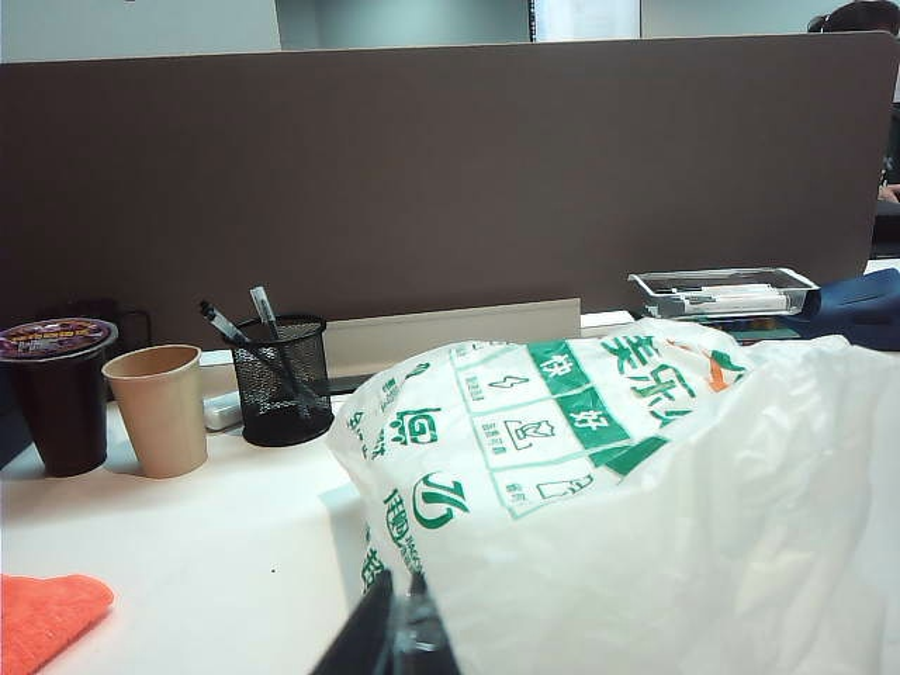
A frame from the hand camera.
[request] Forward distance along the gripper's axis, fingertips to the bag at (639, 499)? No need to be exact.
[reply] Around 4 inches forward.
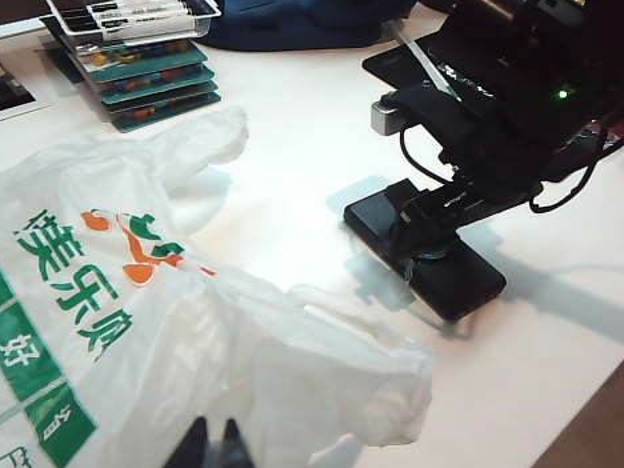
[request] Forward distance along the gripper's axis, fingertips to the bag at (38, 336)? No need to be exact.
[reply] Around 6 inches forward.
